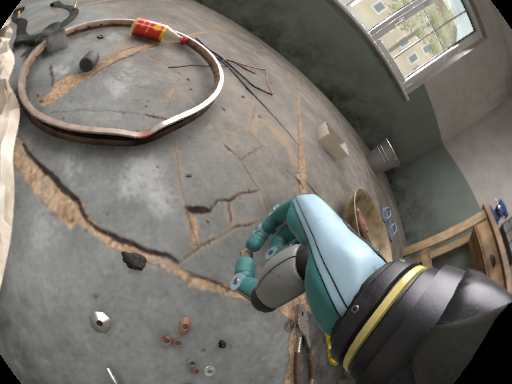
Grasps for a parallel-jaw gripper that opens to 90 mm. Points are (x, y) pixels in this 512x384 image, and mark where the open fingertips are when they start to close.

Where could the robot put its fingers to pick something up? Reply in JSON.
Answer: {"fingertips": [[75, 66], [103, 63]]}

